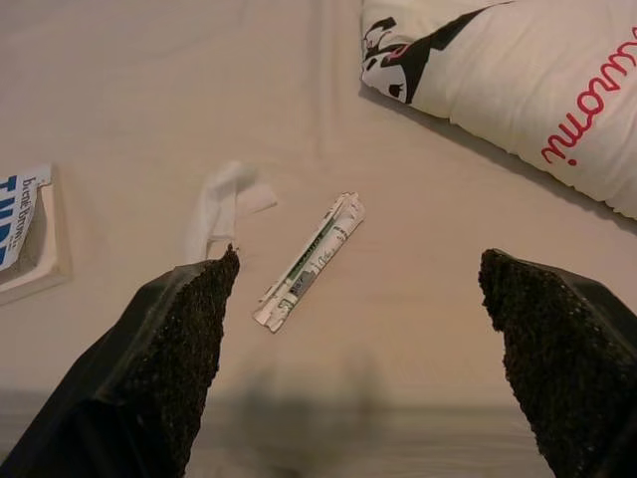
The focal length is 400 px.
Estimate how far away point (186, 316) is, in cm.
7.6
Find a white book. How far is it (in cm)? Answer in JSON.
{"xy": [34, 246], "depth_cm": 35.9}
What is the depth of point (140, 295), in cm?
7.7
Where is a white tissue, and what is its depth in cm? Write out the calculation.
Pixel: (231, 194)
Endpoints: (187, 234), (257, 177)
Apparent size = √((257 − 187)² + (234 − 177)²) = 90 px
Real size ≈ 9.0 cm
Distance = focal length × real size ÷ apparent size = 400 × 9.0 ÷ 90 = 40.0 cm
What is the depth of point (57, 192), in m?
0.406
